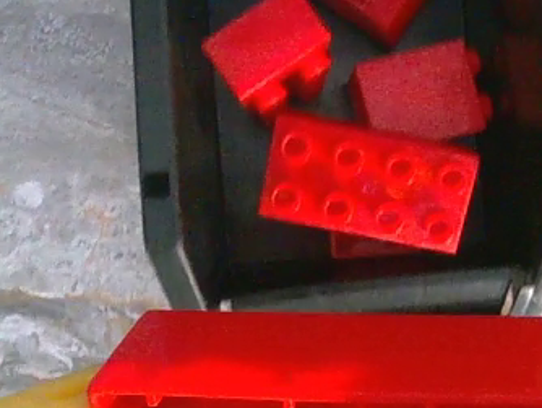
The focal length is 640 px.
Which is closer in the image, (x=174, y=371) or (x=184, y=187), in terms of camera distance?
(x=174, y=371)

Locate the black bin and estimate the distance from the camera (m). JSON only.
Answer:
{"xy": [150, 98], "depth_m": 0.167}

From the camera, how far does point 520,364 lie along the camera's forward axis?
0.246ft

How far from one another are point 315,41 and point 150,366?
0.387 feet

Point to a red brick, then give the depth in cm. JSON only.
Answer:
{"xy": [369, 399], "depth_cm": 7.2}

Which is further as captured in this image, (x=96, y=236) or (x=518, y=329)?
(x=96, y=236)

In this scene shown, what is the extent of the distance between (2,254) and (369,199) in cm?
14.1

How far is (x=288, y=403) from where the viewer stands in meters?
0.074

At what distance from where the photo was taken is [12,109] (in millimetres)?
248

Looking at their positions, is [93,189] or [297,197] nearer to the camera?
[297,197]

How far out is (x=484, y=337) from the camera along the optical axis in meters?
0.081

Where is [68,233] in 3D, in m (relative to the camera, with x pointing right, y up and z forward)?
(-0.074, -0.010, 0.248)

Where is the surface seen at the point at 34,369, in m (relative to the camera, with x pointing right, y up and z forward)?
(-0.085, -0.060, 0.249)

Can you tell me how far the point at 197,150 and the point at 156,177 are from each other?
0.099ft

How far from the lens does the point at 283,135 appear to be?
0.191 m

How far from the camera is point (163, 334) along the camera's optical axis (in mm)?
88

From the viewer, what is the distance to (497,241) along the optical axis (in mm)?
223

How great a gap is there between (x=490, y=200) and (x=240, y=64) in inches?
4.28

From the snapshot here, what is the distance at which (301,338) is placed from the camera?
8.4cm
